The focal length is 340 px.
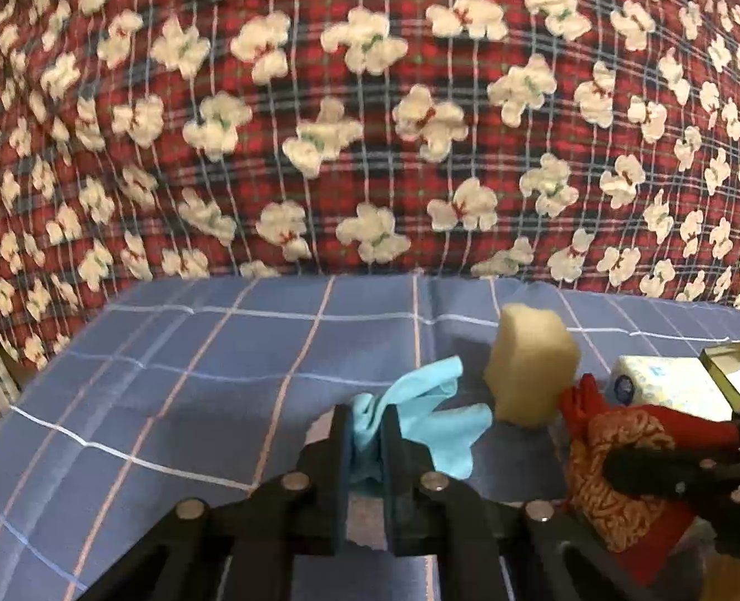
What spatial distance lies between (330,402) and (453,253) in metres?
0.23

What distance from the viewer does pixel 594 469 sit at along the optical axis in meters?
0.11

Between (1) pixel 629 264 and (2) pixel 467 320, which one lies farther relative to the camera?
(1) pixel 629 264

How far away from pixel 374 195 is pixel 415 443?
275mm

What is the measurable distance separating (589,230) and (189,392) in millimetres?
442

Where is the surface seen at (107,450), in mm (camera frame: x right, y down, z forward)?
(-173, 94, 156)

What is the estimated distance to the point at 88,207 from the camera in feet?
1.15

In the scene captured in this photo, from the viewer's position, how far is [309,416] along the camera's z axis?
0.651ft

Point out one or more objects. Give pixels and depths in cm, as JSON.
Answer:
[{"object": "bed sheet", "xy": [152, 371], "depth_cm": 23.1}, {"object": "big red plaid quilt", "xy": [374, 116], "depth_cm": 28.2}, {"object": "light blue glove", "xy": [419, 422], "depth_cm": 12.5}]

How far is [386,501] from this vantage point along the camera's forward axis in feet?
0.25

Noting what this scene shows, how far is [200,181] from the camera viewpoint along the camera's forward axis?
1.038 feet

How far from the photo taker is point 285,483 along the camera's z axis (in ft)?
0.24

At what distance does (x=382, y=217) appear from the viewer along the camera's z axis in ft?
1.12

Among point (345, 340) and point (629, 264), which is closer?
point (345, 340)

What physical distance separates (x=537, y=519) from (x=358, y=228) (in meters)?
0.32

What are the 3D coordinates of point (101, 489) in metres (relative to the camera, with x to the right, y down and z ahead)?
(-0.161, 0.108, 0.130)

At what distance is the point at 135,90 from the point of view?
0.25 meters

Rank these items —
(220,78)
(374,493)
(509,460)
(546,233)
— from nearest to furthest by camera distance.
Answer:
(374,493) → (509,460) → (220,78) → (546,233)
